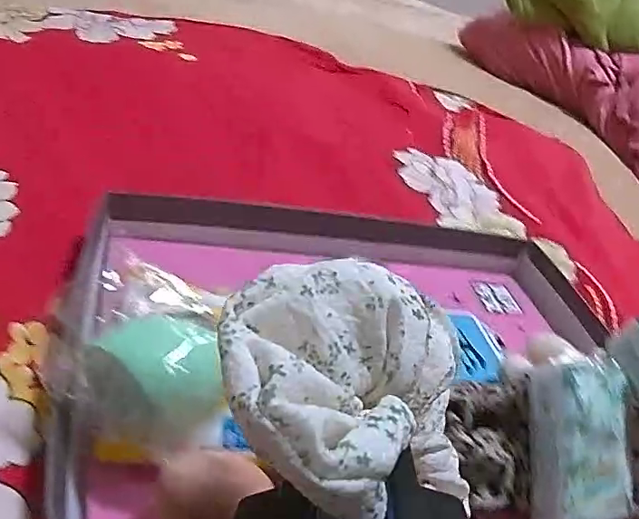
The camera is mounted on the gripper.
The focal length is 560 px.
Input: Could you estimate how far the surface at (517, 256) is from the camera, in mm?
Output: 403 millimeters
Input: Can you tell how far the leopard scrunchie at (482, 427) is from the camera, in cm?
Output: 22.9 centimeters
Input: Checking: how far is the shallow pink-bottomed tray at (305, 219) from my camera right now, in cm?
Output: 34.6 centimeters
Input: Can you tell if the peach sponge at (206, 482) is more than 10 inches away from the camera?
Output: no
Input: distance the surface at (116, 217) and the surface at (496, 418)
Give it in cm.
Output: 23.3 centimeters
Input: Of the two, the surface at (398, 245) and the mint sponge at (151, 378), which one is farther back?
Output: the surface at (398, 245)
